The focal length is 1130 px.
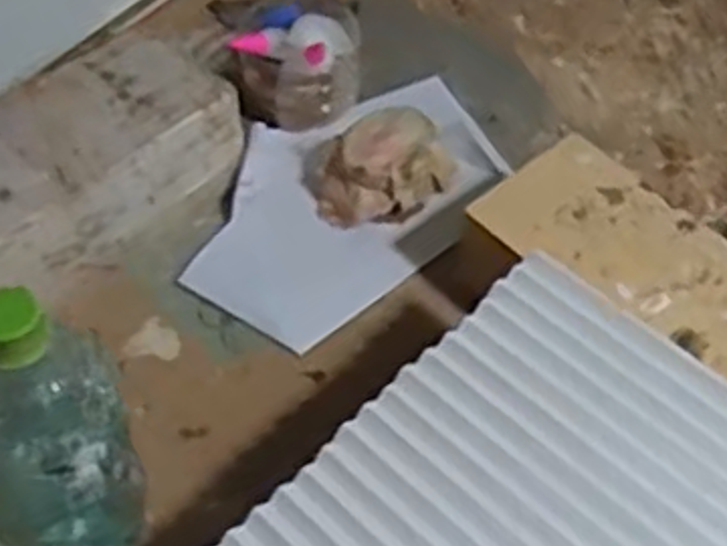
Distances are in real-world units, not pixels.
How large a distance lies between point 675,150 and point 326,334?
0.31 metres

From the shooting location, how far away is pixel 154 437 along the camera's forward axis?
701 millimetres

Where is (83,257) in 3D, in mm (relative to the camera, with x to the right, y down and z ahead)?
(-178, -11, 730)

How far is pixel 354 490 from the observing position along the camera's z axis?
0.57m

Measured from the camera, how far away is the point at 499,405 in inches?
23.49

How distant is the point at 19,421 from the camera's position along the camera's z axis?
0.52 m

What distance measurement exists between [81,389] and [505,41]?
1.698 ft

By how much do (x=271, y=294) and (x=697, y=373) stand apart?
28.6 centimetres

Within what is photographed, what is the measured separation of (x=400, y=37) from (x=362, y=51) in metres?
0.04

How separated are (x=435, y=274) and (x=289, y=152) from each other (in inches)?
5.82

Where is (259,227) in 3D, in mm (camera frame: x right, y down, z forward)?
(-72, -33, 794)

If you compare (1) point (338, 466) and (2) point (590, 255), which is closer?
(1) point (338, 466)

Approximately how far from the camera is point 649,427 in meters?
0.59

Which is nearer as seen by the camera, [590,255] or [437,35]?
[590,255]

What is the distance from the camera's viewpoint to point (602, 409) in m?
0.60

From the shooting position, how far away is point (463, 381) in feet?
1.99

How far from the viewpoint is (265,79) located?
0.86m

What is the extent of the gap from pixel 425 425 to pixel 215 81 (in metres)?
0.29

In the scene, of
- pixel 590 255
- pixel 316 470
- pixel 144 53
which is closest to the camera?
pixel 316 470

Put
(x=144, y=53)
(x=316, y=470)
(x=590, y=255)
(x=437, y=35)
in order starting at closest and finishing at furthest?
(x=316, y=470) < (x=590, y=255) < (x=144, y=53) < (x=437, y=35)

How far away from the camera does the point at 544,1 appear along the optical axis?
3.105 feet

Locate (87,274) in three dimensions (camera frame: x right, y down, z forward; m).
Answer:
(-0.179, 0.000, 0.744)

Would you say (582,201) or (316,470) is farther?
(582,201)
